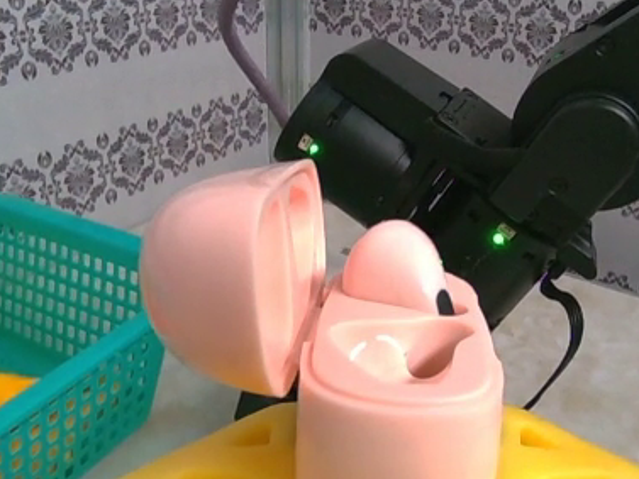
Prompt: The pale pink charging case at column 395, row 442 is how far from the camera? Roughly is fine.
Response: 58mm

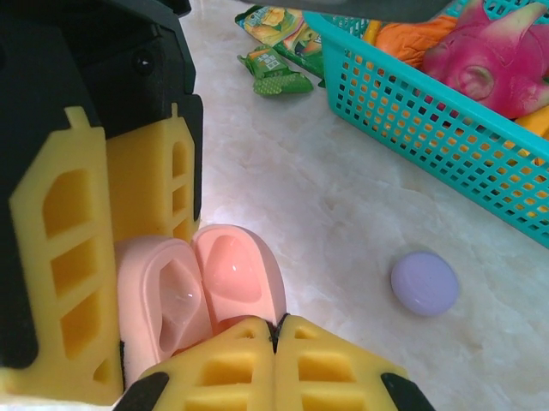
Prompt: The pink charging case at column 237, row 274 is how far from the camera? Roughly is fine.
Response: 89mm

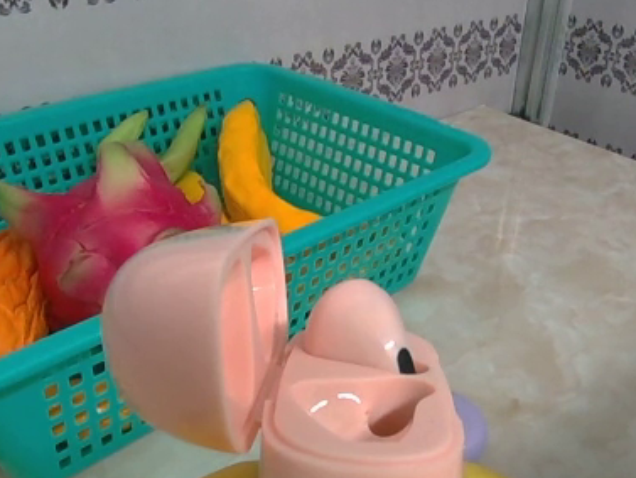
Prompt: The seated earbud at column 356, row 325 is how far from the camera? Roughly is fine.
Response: 84mm

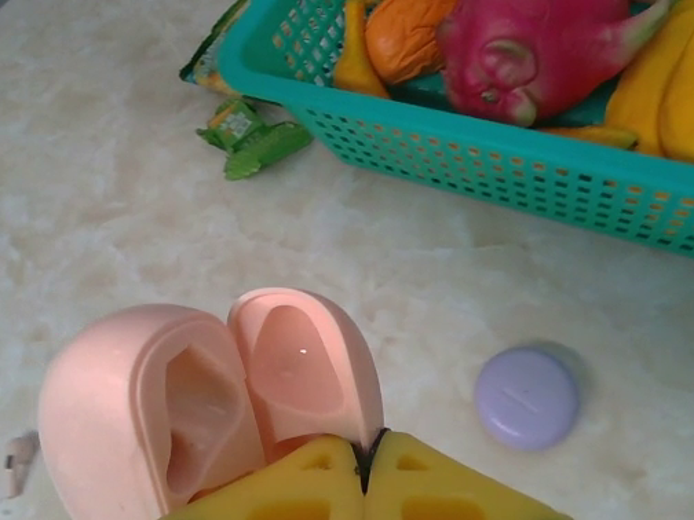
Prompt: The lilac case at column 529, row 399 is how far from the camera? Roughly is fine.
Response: 251mm

